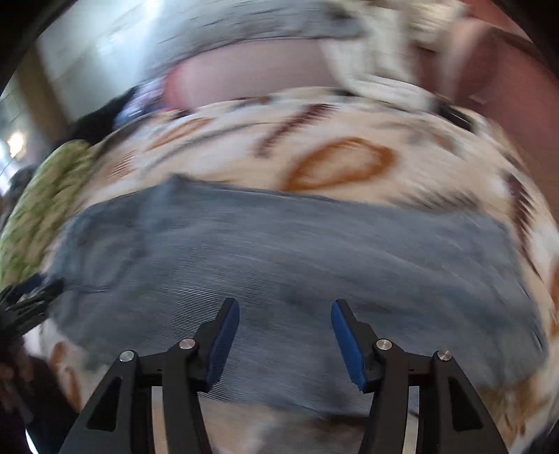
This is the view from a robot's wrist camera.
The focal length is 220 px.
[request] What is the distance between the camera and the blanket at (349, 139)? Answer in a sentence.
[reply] Its depth is about 277 mm.
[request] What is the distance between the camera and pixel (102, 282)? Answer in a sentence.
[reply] Its depth is about 165 mm.
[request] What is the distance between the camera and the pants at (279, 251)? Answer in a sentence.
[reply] Its depth is about 162 mm.
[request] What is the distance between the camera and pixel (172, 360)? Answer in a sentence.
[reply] Its depth is about 62 mm.
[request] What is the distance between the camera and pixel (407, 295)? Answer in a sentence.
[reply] Its depth is about 125 mm.
